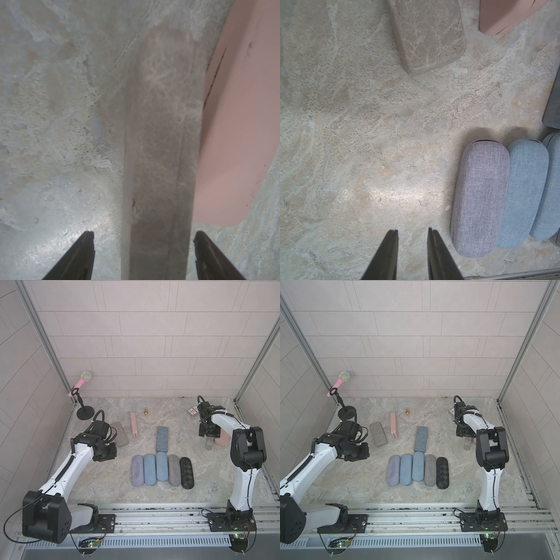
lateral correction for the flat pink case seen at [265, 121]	Right
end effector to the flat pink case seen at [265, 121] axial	5.3 cm
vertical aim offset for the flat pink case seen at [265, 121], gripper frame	5.0 cm up
